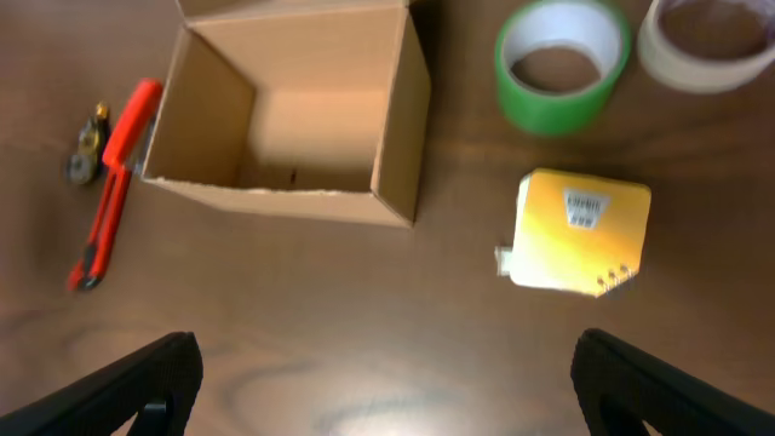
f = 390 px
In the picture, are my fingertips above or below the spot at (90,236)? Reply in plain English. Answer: The fingertips appear below the spot at (90,236) in the picture.
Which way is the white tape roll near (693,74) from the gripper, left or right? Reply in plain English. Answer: The white tape roll near (693,74) is positioned to the gripper's right.
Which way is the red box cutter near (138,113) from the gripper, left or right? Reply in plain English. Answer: The red box cutter near (138,113) is positioned to the gripper's left.
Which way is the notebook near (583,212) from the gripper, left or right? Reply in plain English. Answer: The notebook near (583,212) is positioned to the gripper's right.
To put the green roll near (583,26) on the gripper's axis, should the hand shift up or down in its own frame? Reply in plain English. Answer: In the tool frame, pointing straight at the green roll near (583,26) requires the gripper to move up.
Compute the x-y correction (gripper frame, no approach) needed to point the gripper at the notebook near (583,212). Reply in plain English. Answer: To center the notebook near (583,212) on the tool axis, the gripper moves 0.139 m right and 0.041 m down.
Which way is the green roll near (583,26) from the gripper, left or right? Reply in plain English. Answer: The green roll near (583,26) is positioned to the gripper's right.
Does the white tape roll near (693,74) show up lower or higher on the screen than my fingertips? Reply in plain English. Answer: In the shot, the white tape roll near (693,74) appears higher than the fingertips.
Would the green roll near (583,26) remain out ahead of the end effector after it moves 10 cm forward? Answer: Yes
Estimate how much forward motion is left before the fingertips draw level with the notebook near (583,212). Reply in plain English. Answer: Along the tool axis, the notebook near (583,212) sits beyond the tool tip by 0.182 m.
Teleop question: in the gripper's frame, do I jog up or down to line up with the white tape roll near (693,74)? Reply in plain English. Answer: For pointing at the white tape roll near (693,74), the required vertical shift in the tool frame is up.
